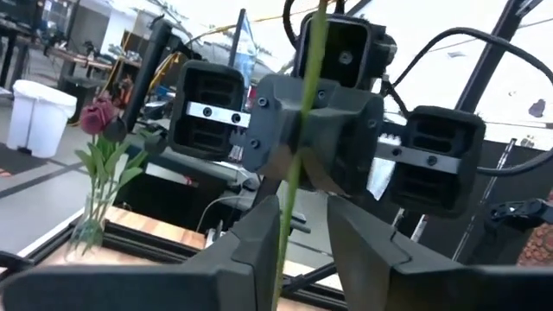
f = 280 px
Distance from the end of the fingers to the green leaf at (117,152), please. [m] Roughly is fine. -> 0.45 metres
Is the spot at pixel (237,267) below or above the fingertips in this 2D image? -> below
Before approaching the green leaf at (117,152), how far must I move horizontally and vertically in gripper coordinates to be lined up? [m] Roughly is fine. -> left 0.28 metres, down 0.09 metres
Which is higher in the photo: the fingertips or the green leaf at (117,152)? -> the green leaf at (117,152)
